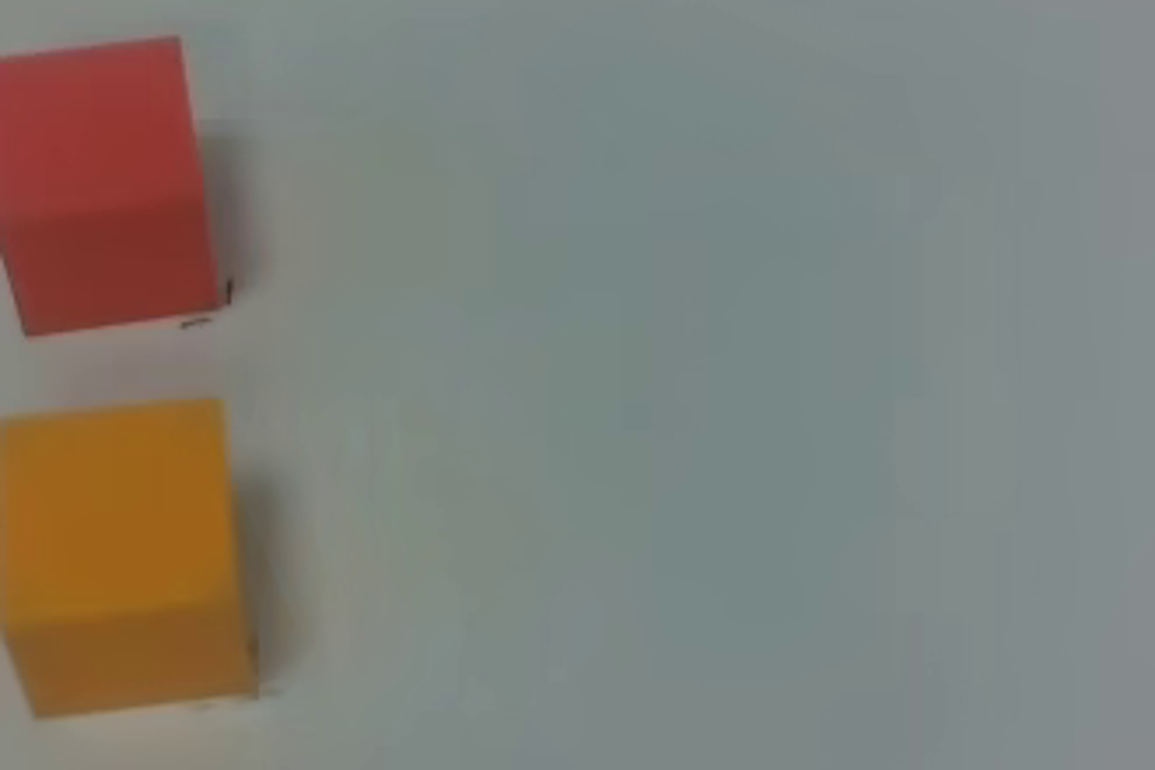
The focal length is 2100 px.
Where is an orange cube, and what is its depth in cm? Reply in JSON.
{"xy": [120, 551], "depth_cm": 35.4}
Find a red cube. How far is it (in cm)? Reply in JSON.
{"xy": [89, 131], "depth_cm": 40.3}
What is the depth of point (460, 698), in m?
0.380
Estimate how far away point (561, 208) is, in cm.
44.3
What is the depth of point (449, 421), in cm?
41.3
